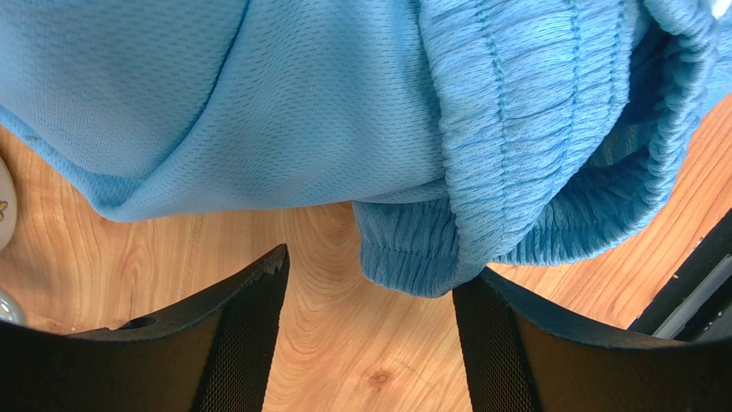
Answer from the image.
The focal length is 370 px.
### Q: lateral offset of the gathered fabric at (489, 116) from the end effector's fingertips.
Close to 1.1 inches right.

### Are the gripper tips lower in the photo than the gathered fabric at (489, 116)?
Yes.

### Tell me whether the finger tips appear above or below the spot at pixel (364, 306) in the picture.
In the picture, the finger tips are above the spot at pixel (364, 306).

